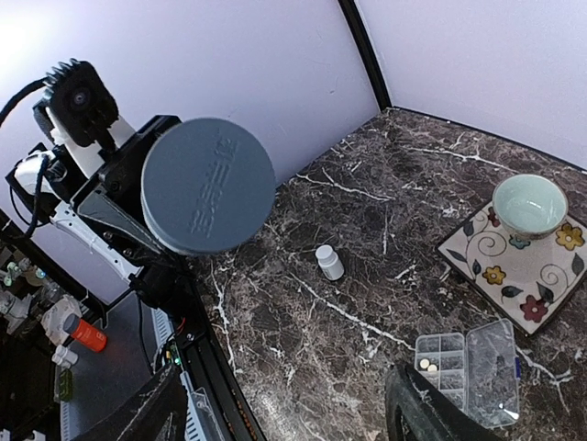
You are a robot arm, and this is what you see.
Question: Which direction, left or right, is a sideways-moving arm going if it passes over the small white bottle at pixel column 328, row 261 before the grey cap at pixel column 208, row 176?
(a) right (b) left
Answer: (b) left

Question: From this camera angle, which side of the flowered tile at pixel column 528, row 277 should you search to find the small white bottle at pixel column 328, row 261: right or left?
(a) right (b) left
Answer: (b) left

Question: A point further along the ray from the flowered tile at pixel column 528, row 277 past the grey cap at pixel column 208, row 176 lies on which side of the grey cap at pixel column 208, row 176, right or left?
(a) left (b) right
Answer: (a) left

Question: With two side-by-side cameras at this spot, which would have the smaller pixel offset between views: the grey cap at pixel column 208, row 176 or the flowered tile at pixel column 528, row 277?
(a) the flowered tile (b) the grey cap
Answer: (a) the flowered tile

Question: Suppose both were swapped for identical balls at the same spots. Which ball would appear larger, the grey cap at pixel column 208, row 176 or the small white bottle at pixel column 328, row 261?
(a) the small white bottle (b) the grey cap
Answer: (b) the grey cap

